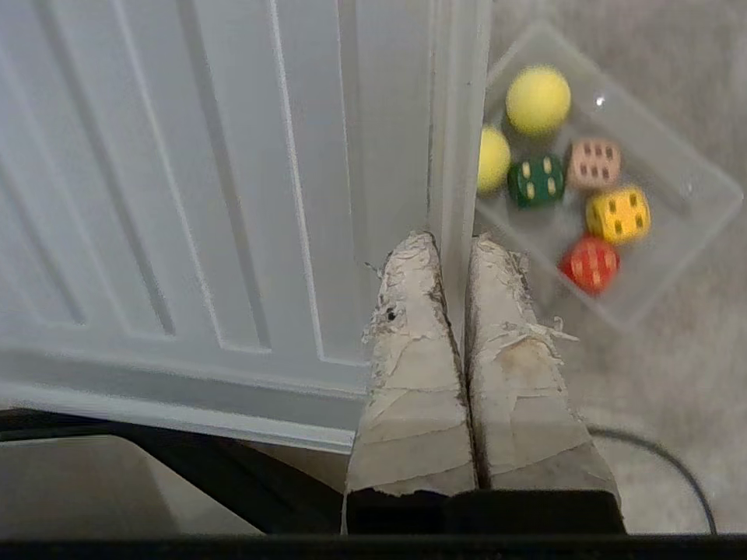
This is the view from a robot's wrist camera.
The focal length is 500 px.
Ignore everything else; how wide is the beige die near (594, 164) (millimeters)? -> 54 mm
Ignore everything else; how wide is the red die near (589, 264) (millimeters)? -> 55 mm
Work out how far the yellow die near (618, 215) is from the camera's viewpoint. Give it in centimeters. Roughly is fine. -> 50 cm
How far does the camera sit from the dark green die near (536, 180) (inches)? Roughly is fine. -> 20 in
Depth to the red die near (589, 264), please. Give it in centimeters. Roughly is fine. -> 51 cm
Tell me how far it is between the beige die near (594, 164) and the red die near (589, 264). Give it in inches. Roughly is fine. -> 4 in
